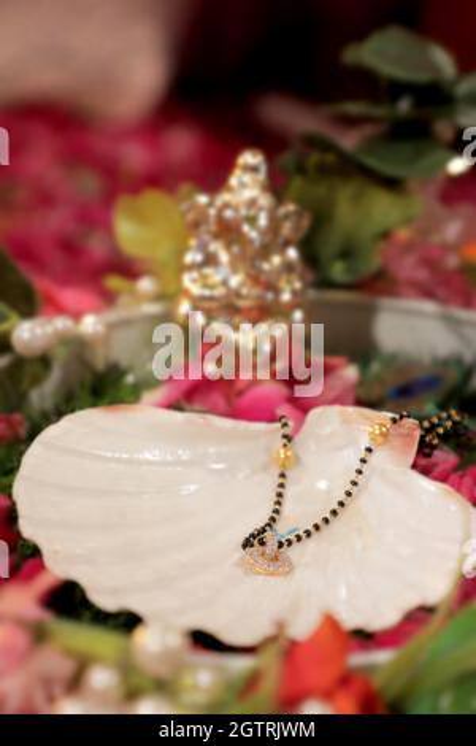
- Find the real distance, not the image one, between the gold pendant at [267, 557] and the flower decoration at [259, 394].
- Approximately 7.6 centimeters
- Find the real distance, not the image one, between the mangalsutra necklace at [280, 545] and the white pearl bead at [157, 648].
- Approximately 7.2 centimeters
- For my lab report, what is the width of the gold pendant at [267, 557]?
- Approximately 1.2 centimeters
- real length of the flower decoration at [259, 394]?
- Approximately 6.5 centimeters
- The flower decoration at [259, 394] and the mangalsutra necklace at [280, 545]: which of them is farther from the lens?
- The flower decoration
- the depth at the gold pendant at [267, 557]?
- Approximately 36.6 centimeters
